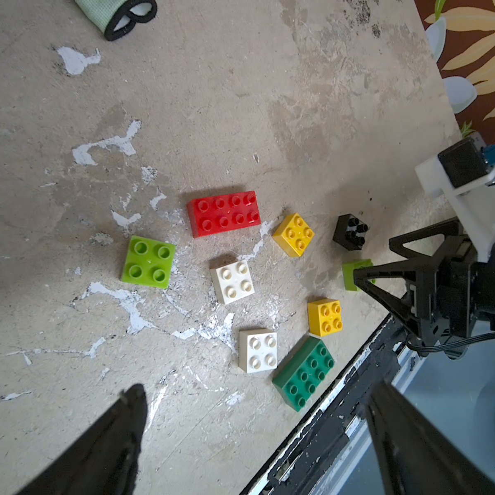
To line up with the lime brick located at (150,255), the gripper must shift left.
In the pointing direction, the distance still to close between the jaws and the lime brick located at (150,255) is 11.5 centimeters.
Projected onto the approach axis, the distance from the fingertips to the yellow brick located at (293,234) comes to 19.8 centimeters.
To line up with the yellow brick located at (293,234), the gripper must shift right.
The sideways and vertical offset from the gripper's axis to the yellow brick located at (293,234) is 3.1 centimeters right and 3.5 centimeters down.
